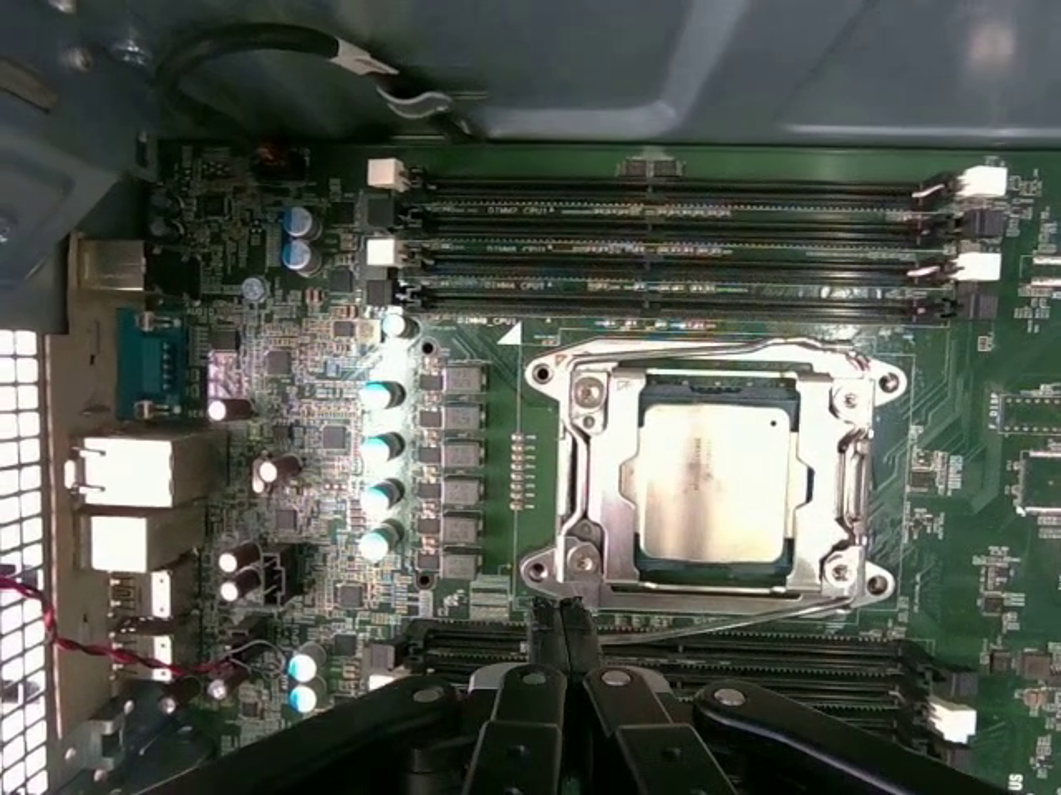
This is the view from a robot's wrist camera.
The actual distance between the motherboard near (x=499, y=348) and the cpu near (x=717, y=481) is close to 6.9 centimetres.
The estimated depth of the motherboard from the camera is 18.5 centimetres.
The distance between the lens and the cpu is 17.6 centimetres.
